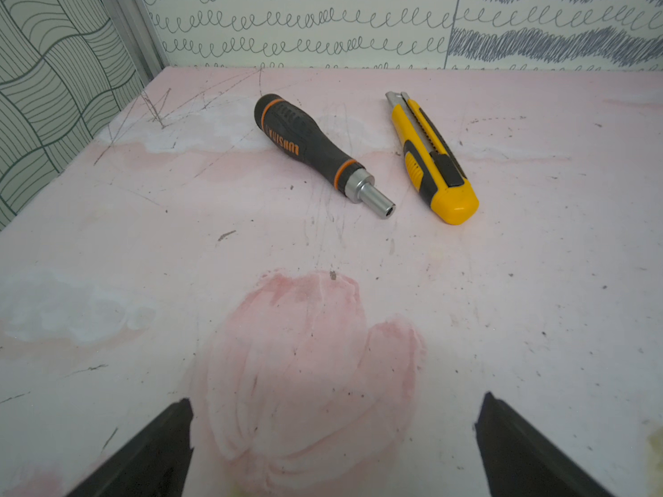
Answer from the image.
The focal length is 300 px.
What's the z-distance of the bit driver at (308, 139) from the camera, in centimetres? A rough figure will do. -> The bit driver at (308, 139) sits about 23 cm away.
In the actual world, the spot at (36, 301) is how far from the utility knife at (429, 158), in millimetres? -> My estimate is 277 mm.
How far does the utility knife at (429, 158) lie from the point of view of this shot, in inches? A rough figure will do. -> Roughly 9 in.
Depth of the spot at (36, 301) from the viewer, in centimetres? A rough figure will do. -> Estimated at 19 cm.
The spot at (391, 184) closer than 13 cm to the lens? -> No
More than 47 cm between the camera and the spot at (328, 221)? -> No
